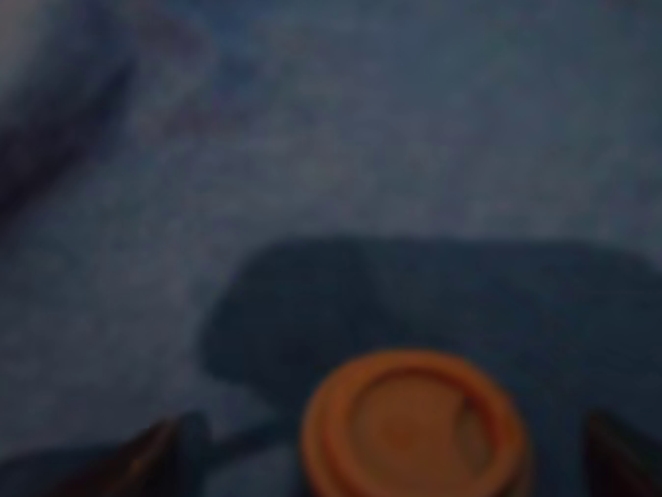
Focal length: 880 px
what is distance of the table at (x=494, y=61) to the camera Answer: about 21.1 cm
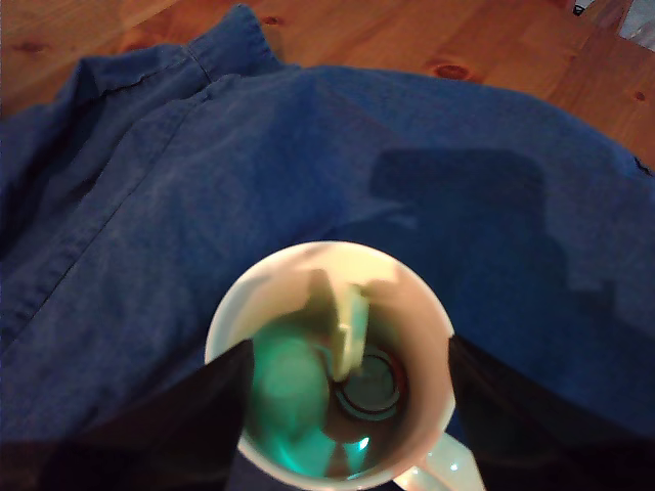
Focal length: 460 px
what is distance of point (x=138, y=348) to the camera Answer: about 17.6 cm
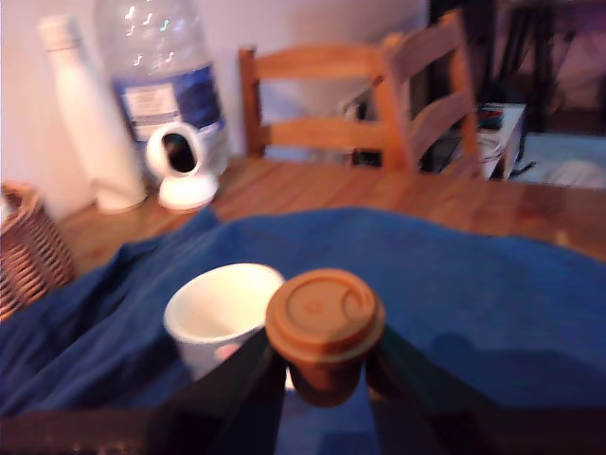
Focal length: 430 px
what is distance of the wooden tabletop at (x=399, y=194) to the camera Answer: about 57.9 cm
